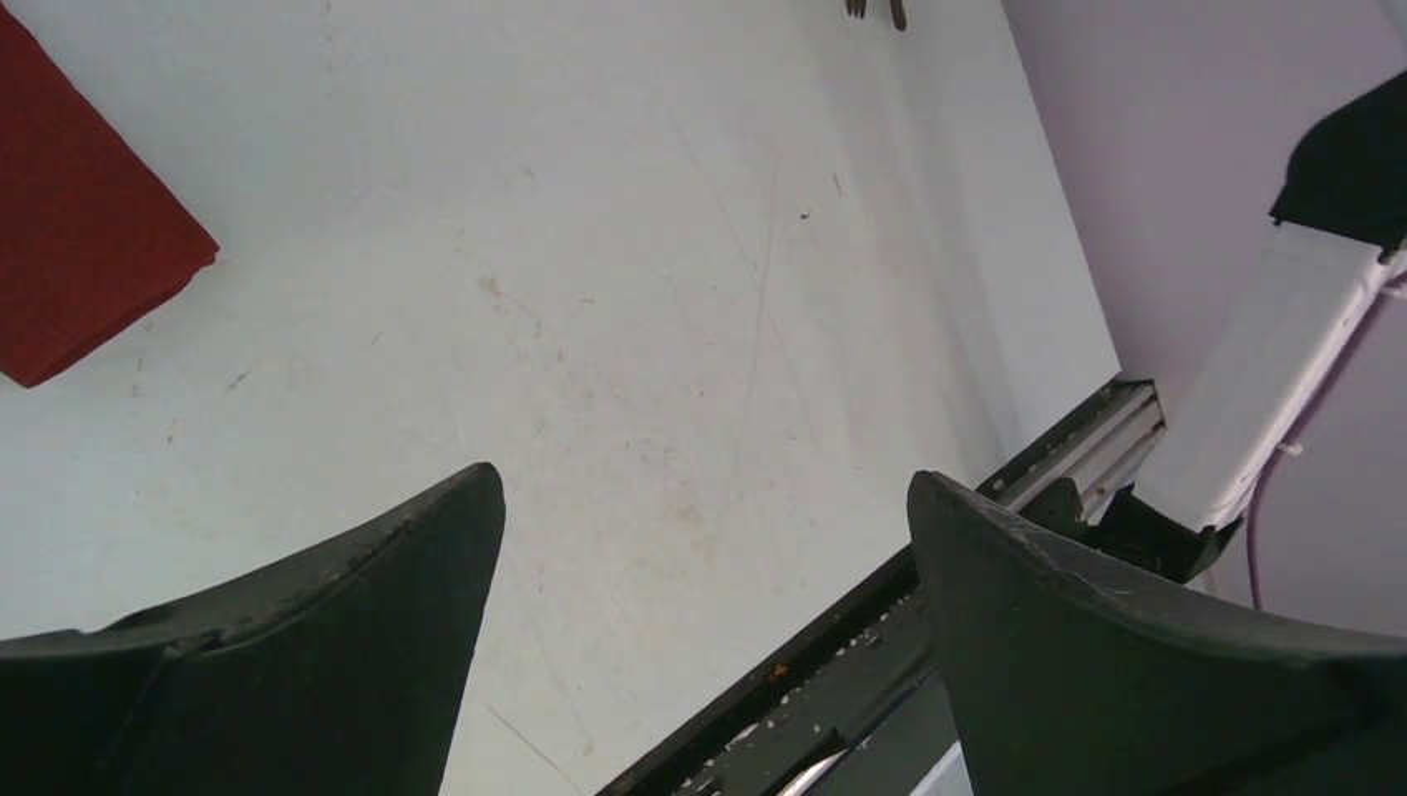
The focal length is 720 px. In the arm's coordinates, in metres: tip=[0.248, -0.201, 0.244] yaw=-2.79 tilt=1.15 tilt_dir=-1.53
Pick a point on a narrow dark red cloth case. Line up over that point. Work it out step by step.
Narrow dark red cloth case: pixel (105, 244)
Going straight down, the gripper lands at: (430, 509)
Gap right in the picture ≈ -0.131 m
Gap up in the picture ≈ 0.100 m
Picture right, in the arm's axes = (cos(yaw), sin(yaw)) = (cos(-2.79), sin(-2.79)) = (-0.939, -0.344)
Picture up, in the arm's axes = (-sin(yaw), cos(yaw)) = (0.344, -0.939)
Move = gap right × picture right + gap up × picture up = -0.131 × (-0.939, -0.344) + 0.100 × (0.344, -0.939) = (0.157, -0.049) m
New position = tip + move = (0.248, -0.201) + (0.157, -0.049) = (0.405, -0.250) m
Distance to move = √(0.157² + (-0.049)²) = 0.164 m
Lined up before the move (within 0.02 m)? 0.164 ≥ 0.02, so no
